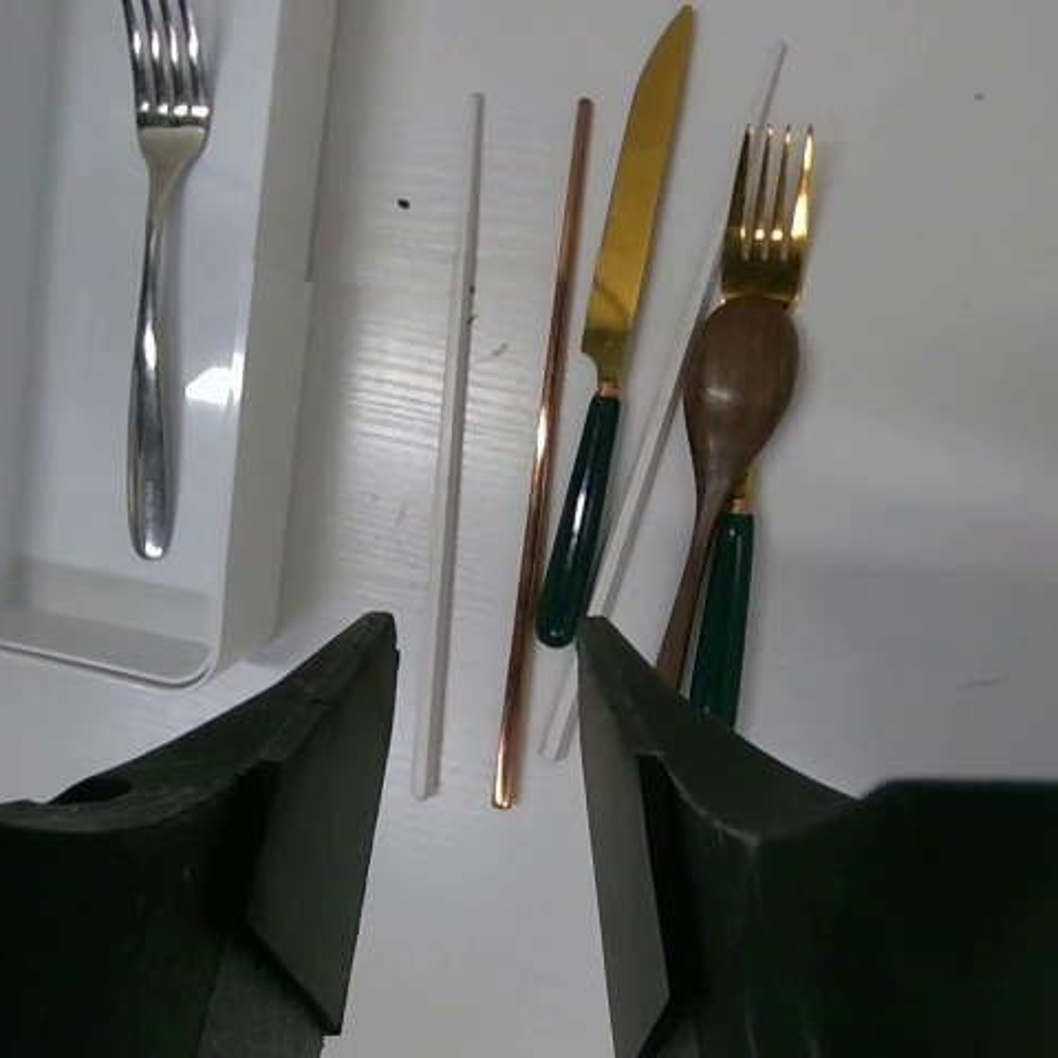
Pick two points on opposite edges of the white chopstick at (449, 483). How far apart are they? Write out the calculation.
True size ≈ 23.1 cm
Edges: (423, 799), (481, 98)
Size in pixels = sqrt((481 - 423)^2 + (799 - 98)^2) = 703 px
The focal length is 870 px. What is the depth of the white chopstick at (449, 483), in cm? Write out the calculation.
Depth = focal length * true size / size in pixels = 870 * 23.1 / 703 = 28.6 cm
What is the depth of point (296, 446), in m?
0.295
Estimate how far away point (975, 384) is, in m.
0.252
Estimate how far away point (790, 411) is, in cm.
26.3
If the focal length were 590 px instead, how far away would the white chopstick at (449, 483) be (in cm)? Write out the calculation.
Depth = focal length * true size / size in pixels = 590 * 23.1 / 703 = 19.4 cm
